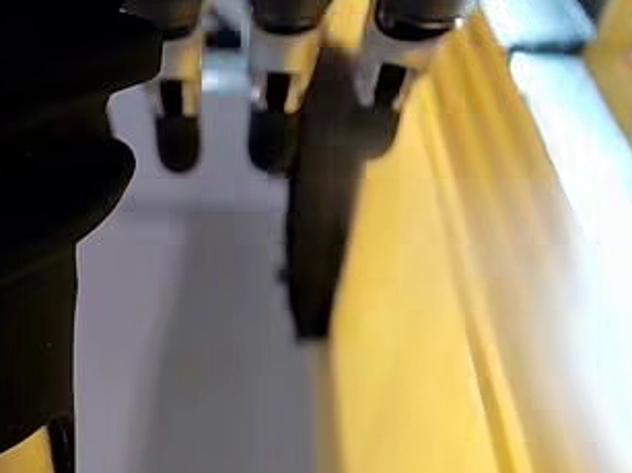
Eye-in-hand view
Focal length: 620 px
The segment joining the surface at (274, 163) and the surface at (64, 120) has a length of 136 millimetres.
From the lens, the surface at (33, 256) is about 59 millimetres away.
In the real scene, the surface at (297, 56) and the surface at (13, 346) are separated by 115 millimetres, point to point.
The range from the camera to the surface at (274, 163) is 195 millimetres.
In camera coordinates, the surface at (297, 56) has a depth of 161 millimetres.
The surface at (278, 114) has a depth from the camera of 178 millimetres.
